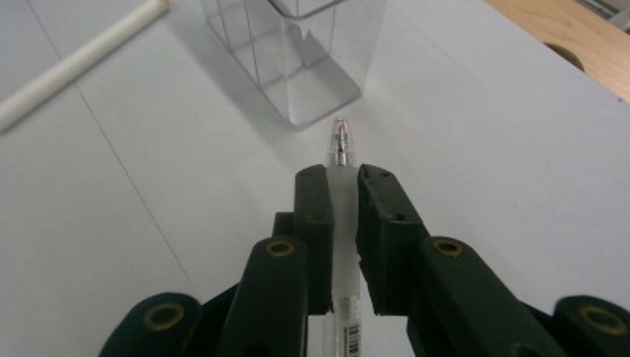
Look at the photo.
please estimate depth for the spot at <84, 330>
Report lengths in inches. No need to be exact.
7 in

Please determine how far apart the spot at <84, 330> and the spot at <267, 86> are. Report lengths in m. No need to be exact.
0.16 m

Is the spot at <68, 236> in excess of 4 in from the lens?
yep

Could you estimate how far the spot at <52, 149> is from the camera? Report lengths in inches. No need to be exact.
8 in

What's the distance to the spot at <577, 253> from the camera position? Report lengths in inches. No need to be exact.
8 in

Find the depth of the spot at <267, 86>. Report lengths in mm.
211 mm

